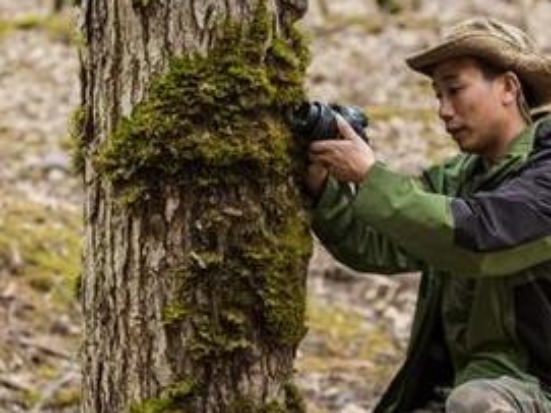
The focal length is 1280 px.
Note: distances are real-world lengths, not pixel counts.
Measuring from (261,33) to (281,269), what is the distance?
69cm

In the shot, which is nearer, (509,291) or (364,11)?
(509,291)

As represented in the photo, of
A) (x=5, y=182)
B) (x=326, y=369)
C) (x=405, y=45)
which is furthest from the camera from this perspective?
(x=405, y=45)

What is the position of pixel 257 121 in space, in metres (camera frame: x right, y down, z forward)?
(-0.05, -0.25, 3.75)

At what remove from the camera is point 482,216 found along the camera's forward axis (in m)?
3.82

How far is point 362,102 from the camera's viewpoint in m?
11.1

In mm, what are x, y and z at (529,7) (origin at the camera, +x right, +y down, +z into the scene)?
(2710, -2123, 13749)

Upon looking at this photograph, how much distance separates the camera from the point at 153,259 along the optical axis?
12.1 ft

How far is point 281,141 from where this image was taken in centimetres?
380

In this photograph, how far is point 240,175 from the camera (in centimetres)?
372

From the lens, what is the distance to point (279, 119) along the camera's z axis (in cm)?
382

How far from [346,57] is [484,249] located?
8.47 m

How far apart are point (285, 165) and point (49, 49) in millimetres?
9340

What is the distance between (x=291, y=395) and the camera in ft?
12.6

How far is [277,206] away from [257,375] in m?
0.50

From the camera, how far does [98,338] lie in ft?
12.5

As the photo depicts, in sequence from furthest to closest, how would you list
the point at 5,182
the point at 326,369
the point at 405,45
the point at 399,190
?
1. the point at 405,45
2. the point at 5,182
3. the point at 326,369
4. the point at 399,190

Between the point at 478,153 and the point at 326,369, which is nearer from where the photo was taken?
the point at 478,153

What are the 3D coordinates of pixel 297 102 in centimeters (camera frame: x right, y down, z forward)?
(7, -31, 386)

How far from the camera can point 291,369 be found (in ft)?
12.6

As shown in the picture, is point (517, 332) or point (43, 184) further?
point (43, 184)

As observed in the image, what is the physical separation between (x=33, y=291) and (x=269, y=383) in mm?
4040

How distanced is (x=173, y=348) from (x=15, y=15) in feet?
37.8
